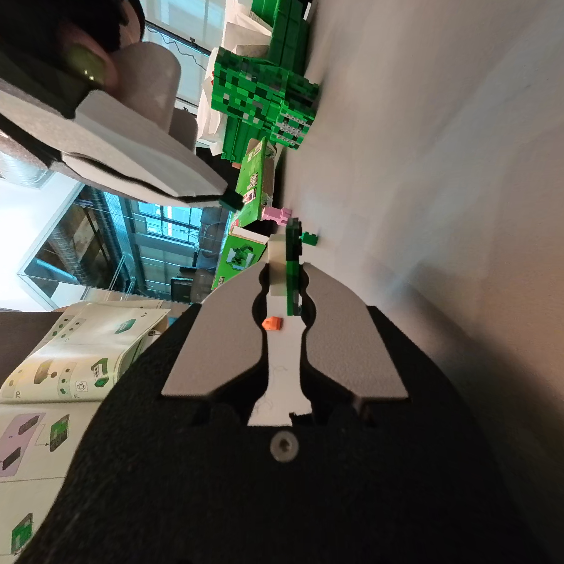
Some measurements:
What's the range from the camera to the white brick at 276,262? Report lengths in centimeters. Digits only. 12.6
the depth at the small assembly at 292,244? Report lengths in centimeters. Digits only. 11.4
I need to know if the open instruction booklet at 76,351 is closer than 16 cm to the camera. nope
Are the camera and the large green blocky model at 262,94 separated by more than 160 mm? yep
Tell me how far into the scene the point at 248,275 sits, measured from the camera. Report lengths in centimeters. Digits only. 11.3
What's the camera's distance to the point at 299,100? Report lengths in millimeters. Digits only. 360
